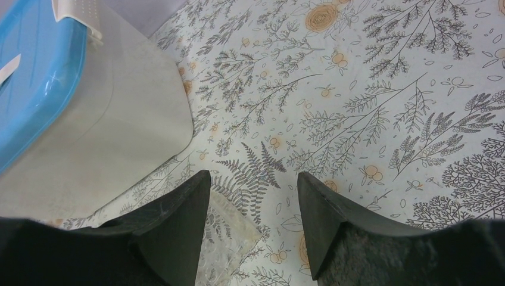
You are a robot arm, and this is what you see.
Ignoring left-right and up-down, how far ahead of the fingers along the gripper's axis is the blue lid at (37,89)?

Around 8.2 cm to go.

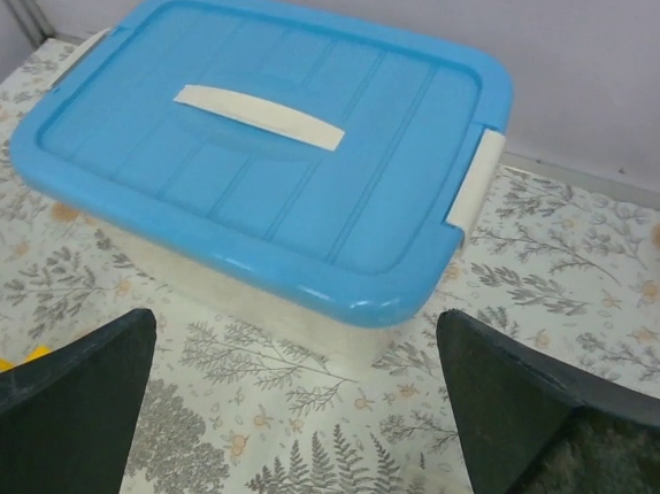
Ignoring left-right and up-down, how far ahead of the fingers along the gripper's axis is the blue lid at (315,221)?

Around 13.5 cm to go.

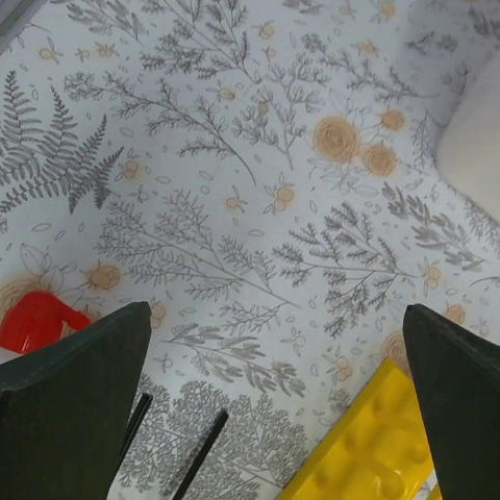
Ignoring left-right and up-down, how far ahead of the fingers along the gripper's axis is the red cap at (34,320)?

Around 5.8 cm to go.

